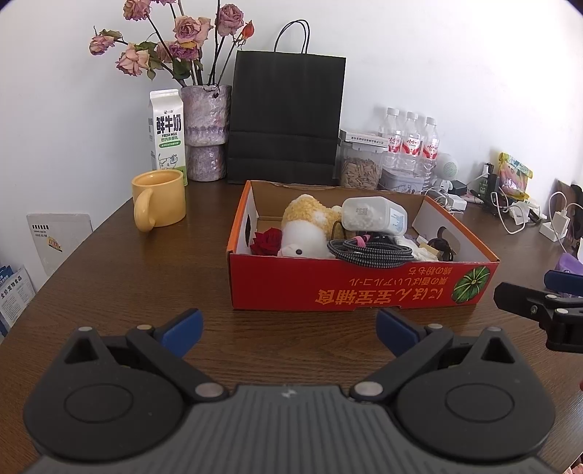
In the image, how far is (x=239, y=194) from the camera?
583 mm

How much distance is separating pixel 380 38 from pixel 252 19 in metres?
0.347

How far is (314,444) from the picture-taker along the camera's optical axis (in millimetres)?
42

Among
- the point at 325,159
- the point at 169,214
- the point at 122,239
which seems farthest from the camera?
the point at 325,159

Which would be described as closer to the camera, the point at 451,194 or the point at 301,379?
the point at 301,379

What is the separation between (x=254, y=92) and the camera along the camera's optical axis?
1.802 feet

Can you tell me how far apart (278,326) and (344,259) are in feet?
0.313

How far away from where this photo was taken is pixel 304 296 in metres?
0.272

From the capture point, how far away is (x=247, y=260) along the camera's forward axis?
24.5 cm

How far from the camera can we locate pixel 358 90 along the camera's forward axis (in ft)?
2.091

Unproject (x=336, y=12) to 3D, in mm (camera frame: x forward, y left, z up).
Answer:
(520, -124, 612)

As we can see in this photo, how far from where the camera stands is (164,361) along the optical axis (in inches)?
2.71

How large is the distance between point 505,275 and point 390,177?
0.370 meters

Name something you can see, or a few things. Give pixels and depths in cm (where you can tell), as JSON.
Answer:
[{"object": "red cardboard box", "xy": [350, 287], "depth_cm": 26.8}, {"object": "yellow mug", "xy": [158, 201], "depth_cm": 40.2}, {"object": "coiled braided cable", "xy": [368, 251]}, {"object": "clear plastic bottle", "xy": [375, 214]}]

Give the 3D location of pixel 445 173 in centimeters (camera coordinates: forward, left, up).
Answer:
(69.5, -46.2, 20.7)

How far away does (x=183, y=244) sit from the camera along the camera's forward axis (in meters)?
0.386

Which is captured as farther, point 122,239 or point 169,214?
point 169,214

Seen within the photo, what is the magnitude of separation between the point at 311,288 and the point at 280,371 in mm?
87
